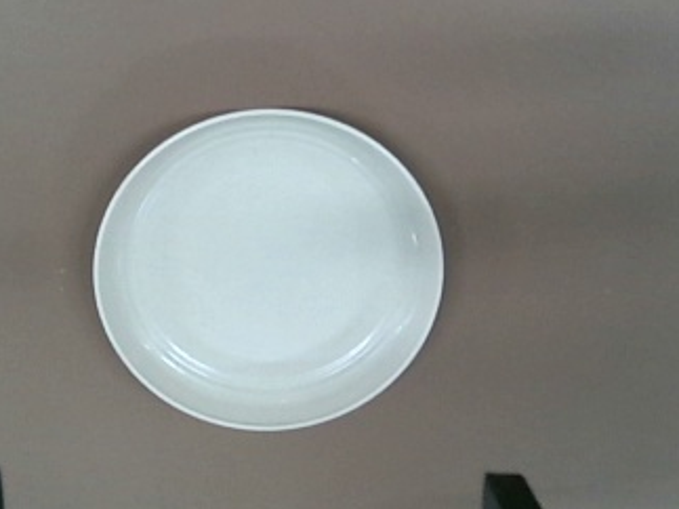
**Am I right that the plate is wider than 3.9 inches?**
Yes.

